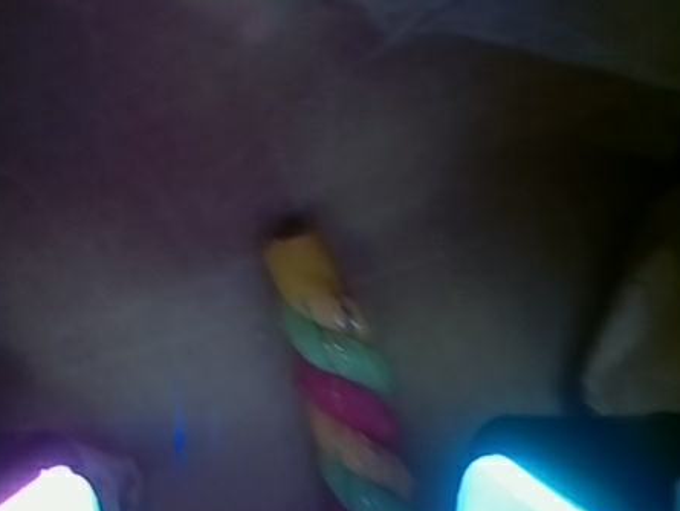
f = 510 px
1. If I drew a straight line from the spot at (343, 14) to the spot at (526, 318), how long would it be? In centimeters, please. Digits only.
8.1
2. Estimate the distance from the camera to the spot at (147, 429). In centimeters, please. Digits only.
10.2
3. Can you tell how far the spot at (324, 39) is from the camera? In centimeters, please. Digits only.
11.5
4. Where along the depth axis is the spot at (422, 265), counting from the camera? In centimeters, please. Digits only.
11.9
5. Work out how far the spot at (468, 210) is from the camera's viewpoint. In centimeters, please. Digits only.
12.1
